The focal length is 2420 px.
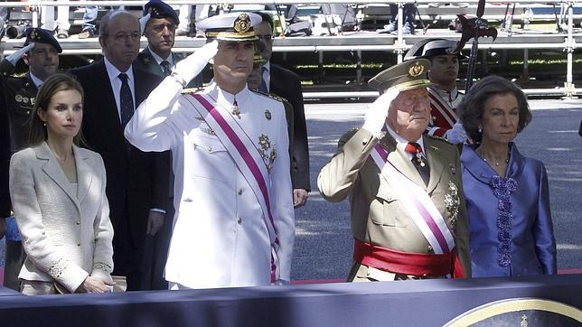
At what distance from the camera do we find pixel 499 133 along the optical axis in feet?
34.4

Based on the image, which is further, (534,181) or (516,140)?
(516,140)

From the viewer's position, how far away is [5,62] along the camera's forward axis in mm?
13156

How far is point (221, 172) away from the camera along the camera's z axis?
981cm

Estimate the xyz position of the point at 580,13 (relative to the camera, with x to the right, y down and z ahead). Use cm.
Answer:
(479, -249, 4006)

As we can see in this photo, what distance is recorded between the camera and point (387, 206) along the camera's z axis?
9.40 metres

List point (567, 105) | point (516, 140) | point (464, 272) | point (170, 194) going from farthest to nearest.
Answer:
1. point (567, 105)
2. point (516, 140)
3. point (170, 194)
4. point (464, 272)

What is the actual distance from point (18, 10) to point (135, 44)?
2284cm

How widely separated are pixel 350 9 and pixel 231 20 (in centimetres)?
2821

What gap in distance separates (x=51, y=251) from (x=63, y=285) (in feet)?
0.48

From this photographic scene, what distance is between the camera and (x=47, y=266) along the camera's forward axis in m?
9.68

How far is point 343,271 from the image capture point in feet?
55.8

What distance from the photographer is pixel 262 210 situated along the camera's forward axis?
10.00 meters

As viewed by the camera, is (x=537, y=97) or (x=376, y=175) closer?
(x=376, y=175)

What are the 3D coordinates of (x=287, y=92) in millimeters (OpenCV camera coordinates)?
(-18, -395, 13500)

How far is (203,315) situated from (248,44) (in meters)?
2.99

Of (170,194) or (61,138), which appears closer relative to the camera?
(61,138)

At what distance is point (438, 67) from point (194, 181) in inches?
162

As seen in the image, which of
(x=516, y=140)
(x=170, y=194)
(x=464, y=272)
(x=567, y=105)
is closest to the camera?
(x=464, y=272)

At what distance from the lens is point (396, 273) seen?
9297 millimetres

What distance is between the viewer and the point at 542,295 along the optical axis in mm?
7453

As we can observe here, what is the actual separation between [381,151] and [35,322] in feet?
9.85

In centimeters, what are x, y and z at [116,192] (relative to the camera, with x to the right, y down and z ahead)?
(-91, 15, 1256)
